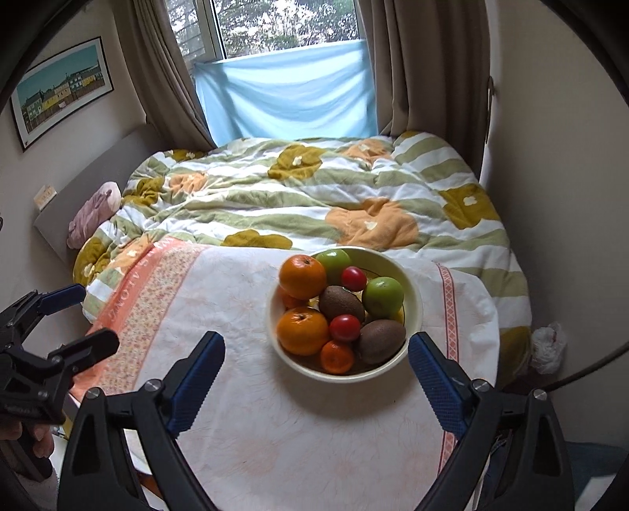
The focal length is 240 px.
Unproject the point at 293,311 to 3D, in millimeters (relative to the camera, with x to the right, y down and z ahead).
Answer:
(-26, 50, 280)

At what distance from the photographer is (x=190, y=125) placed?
1.218 metres

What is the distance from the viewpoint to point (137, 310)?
37.7 centimetres

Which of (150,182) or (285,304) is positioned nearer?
(285,304)

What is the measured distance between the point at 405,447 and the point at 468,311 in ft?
0.653

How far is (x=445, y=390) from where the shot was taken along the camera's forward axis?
72 millimetres

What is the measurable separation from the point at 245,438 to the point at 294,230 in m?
0.584

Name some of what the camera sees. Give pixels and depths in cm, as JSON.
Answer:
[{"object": "bed", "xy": [315, 196], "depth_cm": 82.5}, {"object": "table", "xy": [315, 432], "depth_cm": 22.8}, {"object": "bowl", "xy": [413, 298], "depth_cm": 29.1}]

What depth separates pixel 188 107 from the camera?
1.130 metres

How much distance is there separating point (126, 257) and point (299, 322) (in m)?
0.927

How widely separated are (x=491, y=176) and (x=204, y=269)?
132.1 centimetres

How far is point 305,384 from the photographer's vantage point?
0.881 feet

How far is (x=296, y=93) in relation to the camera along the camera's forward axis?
1.171 metres

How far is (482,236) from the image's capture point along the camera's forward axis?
559mm

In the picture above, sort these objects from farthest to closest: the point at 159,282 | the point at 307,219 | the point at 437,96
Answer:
the point at 437,96, the point at 307,219, the point at 159,282

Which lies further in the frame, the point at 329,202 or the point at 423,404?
the point at 329,202

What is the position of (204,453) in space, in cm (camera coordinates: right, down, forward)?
(-13.9, 23.2, 21.2)

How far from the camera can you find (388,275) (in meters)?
0.334
